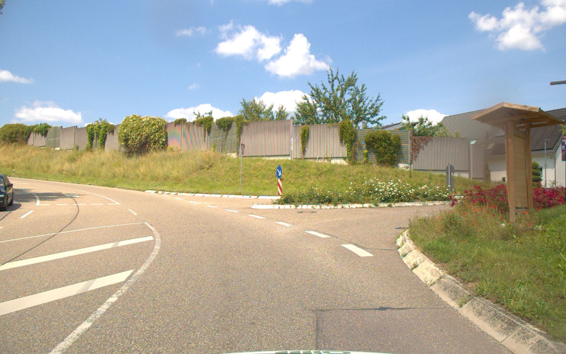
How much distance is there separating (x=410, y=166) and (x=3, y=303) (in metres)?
35.8

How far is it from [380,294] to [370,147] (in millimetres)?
33224

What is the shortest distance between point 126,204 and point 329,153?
19.1 metres

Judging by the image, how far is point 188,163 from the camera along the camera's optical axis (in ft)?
136

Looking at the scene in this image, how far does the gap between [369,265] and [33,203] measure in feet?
68.7

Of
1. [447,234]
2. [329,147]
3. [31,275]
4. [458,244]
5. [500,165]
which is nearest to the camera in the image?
[31,275]

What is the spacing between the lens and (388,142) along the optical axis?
38518mm

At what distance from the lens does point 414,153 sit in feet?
127

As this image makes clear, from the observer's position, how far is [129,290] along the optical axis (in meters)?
6.32

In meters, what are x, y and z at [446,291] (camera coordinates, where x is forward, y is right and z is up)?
(5.89, 1.96, -1.39)

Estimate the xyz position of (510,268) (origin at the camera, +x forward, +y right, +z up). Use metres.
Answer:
(6.18, 2.89, -1.16)

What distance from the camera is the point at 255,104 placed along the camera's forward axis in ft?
166

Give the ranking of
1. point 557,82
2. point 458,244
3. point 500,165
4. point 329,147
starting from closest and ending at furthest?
point 458,244 → point 557,82 → point 329,147 → point 500,165

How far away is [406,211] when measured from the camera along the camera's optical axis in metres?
19.6

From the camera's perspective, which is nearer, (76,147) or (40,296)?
(40,296)

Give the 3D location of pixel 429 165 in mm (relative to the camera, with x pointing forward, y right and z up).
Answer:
(38939, 11651, 678)

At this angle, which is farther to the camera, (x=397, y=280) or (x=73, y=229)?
(x=73, y=229)

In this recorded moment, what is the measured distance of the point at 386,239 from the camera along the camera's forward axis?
11.0m

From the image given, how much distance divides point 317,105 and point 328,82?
232cm

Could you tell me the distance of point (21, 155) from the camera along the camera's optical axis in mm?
74724

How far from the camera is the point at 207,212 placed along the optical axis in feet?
64.7

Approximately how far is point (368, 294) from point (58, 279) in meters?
4.53

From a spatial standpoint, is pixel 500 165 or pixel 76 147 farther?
pixel 76 147
